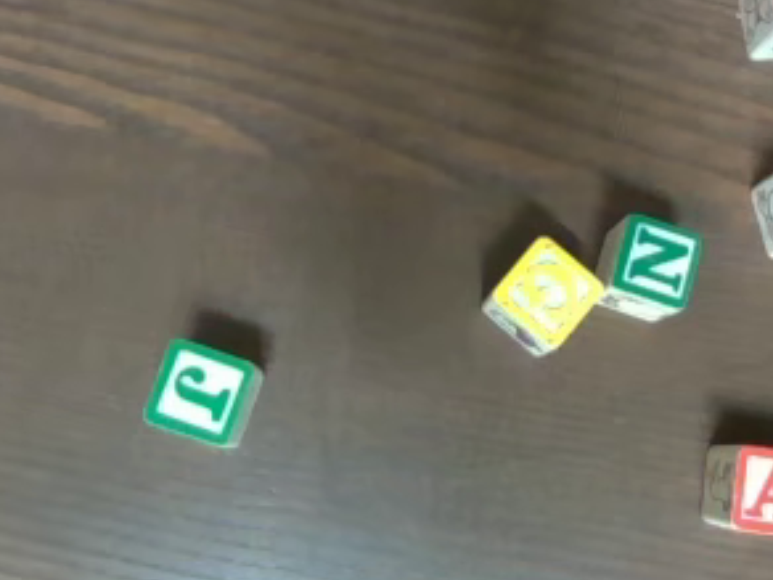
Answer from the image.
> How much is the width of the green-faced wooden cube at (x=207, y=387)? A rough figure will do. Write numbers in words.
Three centimetres.
